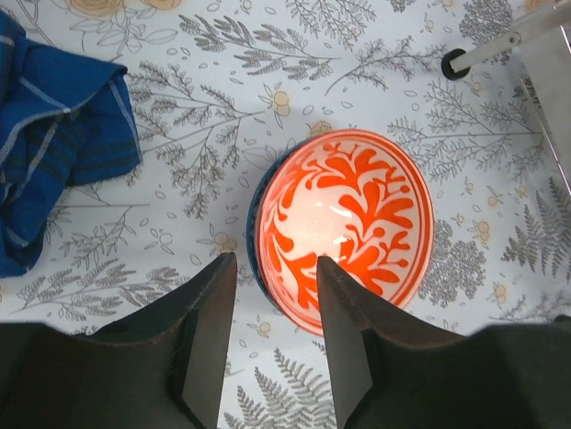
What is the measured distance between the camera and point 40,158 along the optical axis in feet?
0.60

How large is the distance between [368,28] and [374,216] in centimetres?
14.4

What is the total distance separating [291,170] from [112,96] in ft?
0.35

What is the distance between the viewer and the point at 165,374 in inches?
2.35

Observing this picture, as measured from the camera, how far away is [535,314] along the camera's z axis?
0.33 metres

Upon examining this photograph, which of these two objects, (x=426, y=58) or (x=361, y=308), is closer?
(x=361, y=308)

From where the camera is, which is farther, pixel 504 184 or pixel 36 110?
pixel 504 184

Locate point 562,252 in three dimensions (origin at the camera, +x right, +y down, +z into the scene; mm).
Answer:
(256, 35, 333)

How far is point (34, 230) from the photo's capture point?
186mm

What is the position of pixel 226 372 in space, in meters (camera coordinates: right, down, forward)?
(-0.042, 0.112, 0.253)

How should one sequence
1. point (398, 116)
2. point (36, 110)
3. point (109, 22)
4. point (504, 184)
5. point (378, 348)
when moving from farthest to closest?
point (504, 184) > point (398, 116) > point (109, 22) > point (36, 110) > point (378, 348)

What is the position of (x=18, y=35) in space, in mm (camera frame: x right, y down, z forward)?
(-126, -85, 168)

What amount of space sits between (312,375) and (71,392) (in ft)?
0.84

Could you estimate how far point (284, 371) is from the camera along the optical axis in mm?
265

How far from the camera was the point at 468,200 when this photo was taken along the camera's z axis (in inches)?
11.93

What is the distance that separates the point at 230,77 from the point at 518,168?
256 mm

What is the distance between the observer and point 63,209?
0.22 m

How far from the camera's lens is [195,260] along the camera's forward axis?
245 mm

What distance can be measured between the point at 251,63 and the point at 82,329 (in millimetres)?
210

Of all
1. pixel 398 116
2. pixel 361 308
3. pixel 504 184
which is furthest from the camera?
pixel 504 184

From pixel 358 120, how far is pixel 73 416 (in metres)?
0.26

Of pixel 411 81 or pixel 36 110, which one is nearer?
pixel 36 110

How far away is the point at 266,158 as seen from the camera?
25.5cm
